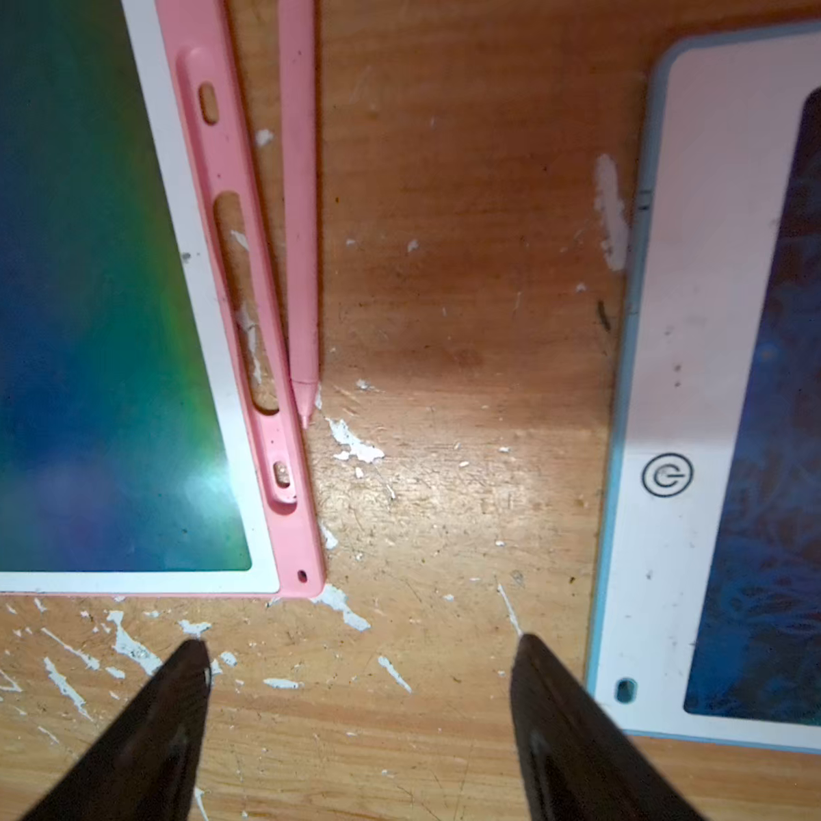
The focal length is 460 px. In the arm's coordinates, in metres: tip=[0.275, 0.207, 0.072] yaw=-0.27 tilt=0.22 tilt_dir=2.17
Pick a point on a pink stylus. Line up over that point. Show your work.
Pink stylus: pixel (301, 306)
Where the gripper would land: (400, 509)
Offset right in the image: about -0.029 m
Offset up in the image: about 0.061 m
Image right, in the arm's axes = (cos(yaw), sin(yaw)) = (cos(-0.27), sin(-0.27)) = (0.964, -0.267)
Image up, in the arm's axes = (-sin(yaw), cos(yaw)) = (0.267, 0.964)
Move = offset right * image right + offset up * image up = -0.029 * (0.964, -0.267) + 0.061 * (0.267, 0.964) = (-0.012, 0.067) m
Target = tip + move = (0.275, 0.207) + (-0.012, 0.067) = (0.263, 0.274) m
Distance to move = sqrt((-0.012)^2 + 0.067^2) = 0.068 m
Already lined up (within 0.02 m)? 0.068 >= 0.02, so no
